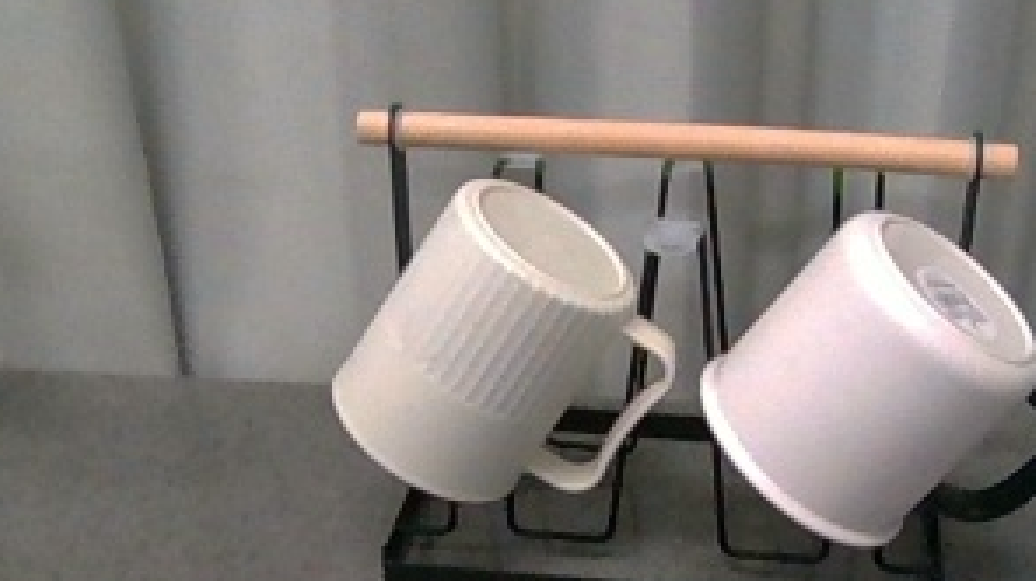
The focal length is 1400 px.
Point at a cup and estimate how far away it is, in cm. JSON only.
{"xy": [502, 316], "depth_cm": 48.2}
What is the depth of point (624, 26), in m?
0.623
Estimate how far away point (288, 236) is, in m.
0.678
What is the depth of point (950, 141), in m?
0.508
